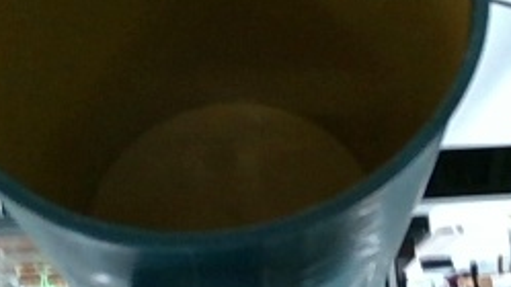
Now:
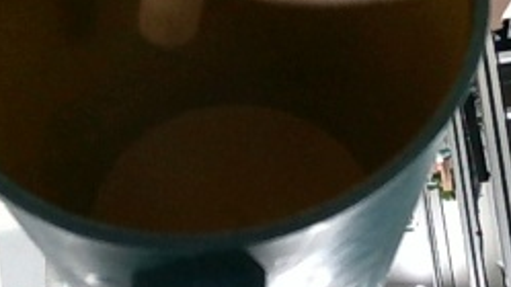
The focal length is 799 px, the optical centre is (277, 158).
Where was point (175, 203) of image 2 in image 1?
moved
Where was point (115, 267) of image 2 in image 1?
on the gripper
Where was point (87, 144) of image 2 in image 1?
moved
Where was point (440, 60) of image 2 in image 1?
moved
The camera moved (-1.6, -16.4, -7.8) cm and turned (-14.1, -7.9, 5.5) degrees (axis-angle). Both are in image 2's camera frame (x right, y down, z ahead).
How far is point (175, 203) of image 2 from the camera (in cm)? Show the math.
Match in image 1: it moved, so can't triangulate
Depth by eye: about 18.8 cm
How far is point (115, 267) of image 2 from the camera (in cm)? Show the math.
Match in image 1: it moves with the camera, so can't triangulate
Depth by eye: about 10.6 cm
